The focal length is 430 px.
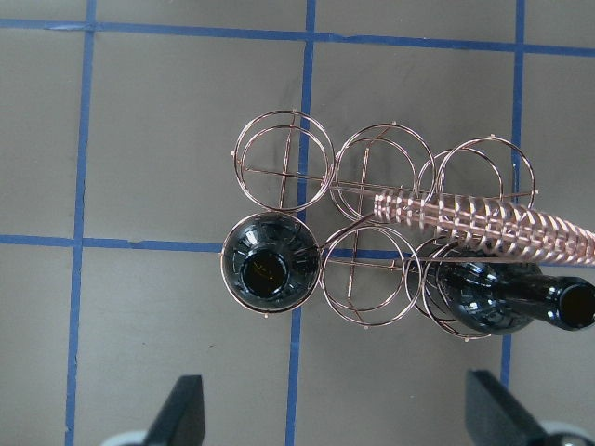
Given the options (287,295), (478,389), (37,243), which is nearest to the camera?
(478,389)

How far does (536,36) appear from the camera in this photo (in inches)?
18.88

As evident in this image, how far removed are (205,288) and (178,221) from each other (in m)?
0.080

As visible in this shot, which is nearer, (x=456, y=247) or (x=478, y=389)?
(x=478, y=389)

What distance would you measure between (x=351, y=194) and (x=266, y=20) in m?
0.214

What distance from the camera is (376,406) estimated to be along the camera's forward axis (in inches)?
18.89

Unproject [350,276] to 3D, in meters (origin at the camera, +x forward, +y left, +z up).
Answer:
(0.476, -0.052, -0.062)

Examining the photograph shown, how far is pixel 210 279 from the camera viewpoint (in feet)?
1.561

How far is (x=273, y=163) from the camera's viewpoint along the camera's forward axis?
47.6cm

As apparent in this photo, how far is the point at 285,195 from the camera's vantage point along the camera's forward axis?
0.477m

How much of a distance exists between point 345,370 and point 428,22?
398 millimetres

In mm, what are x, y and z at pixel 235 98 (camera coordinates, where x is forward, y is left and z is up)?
(475, 74, 135)

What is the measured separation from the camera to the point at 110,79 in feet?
1.547

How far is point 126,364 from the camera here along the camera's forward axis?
1.557 ft

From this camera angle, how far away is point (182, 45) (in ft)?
1.550

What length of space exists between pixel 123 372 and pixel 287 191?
0.270m

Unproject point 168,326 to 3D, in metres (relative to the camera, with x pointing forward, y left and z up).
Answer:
(0.475, 0.148, -0.118)

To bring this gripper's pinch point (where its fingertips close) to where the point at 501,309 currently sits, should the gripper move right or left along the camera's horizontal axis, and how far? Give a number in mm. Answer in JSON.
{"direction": "right", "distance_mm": 129}

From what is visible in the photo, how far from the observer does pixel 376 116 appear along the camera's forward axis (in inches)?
18.81

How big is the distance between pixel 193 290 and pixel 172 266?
3.6 centimetres

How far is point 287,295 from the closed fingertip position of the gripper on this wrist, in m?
0.153

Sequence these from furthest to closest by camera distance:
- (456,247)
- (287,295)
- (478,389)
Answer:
(456,247)
(287,295)
(478,389)

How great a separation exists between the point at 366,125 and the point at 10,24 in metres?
0.408

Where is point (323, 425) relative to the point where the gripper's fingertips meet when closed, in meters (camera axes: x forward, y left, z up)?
(0.319, -0.012, -0.169)

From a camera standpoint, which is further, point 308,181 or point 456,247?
point 308,181

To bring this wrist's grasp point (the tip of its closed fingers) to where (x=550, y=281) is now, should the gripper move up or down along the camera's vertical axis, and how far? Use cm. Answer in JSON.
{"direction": "up", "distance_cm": 2.5}

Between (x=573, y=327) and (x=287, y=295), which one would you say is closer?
(x=573, y=327)
